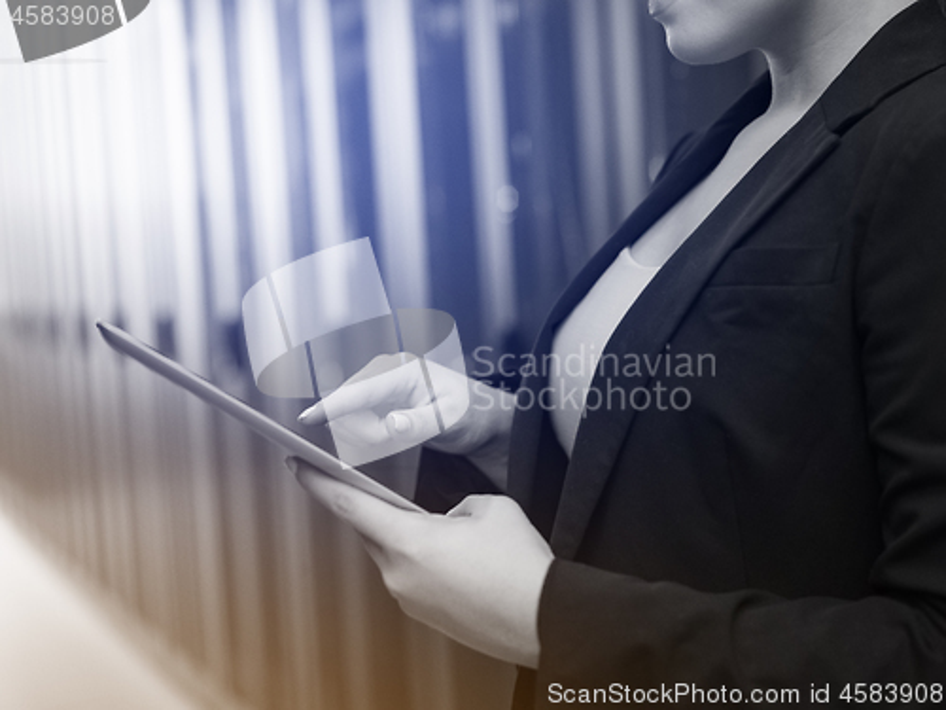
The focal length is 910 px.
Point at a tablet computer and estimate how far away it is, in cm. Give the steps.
Position in the image: (248, 417)
Edge pixels: (97, 326), (422, 512)
Size in pixels = sqrt((422 - 97)^2 + (512 - 326)^2) = 374 px
True size: about 23.0 cm
Distance from the camera = focal length * true size / size in pixels = 910 * 23.0 / 374 = 56.0 cm
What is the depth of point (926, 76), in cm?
53.0
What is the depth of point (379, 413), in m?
0.744
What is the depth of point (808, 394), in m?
0.528
